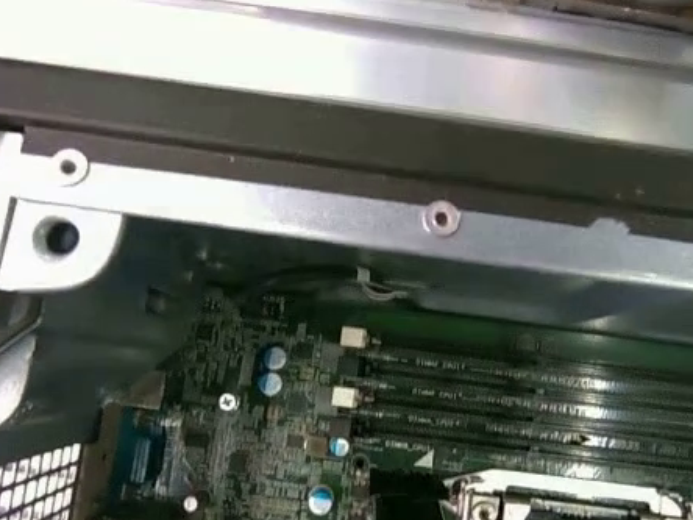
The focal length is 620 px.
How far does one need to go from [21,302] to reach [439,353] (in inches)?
6.43

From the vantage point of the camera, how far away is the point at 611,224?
0.274 ft

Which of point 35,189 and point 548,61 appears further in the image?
point 548,61

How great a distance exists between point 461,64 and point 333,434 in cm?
16.1

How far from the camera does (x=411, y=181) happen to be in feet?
0.276

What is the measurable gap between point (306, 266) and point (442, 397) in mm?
85

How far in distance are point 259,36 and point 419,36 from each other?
0.222 feet

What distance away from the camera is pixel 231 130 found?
0.084 metres

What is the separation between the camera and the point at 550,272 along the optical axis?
3.27 inches

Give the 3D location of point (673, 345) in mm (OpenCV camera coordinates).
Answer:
(125, 33, 229)

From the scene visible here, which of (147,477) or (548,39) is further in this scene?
(548,39)

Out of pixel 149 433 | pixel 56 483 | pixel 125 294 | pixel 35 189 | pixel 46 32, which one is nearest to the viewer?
pixel 35 189

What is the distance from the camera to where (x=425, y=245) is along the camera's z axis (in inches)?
3.25

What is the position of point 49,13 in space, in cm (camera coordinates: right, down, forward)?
(-12.5, -10.4, 26.3)

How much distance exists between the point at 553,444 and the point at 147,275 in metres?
0.161

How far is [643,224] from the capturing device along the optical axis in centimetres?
8.4

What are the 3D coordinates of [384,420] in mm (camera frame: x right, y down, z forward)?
(14, 59, 224)

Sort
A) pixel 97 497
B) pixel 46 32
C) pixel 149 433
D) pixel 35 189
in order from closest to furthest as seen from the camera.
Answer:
pixel 35 189
pixel 97 497
pixel 149 433
pixel 46 32

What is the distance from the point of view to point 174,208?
0.272 feet

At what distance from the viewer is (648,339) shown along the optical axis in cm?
22.8

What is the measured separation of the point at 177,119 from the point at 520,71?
0.702 ft

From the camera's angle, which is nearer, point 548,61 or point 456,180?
point 456,180

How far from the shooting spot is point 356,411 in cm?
22.1
